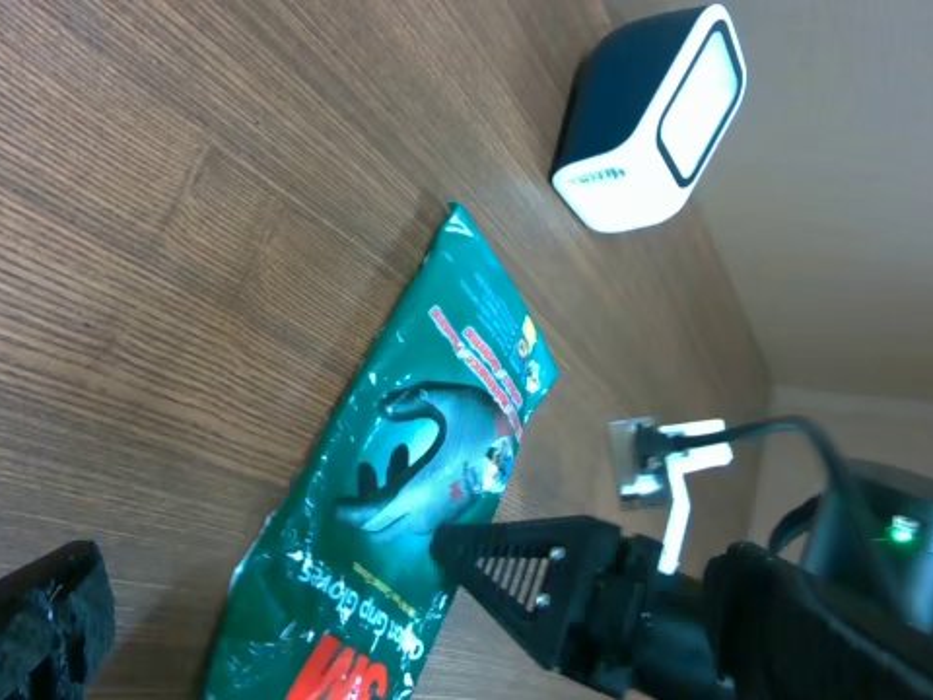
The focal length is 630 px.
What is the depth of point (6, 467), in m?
0.182
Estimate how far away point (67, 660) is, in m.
0.085
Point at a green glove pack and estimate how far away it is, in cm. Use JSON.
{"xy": [339, 592], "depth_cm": 26.7}
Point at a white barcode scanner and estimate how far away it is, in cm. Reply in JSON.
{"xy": [661, 74], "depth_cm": 35.8}
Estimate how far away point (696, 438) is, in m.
0.307
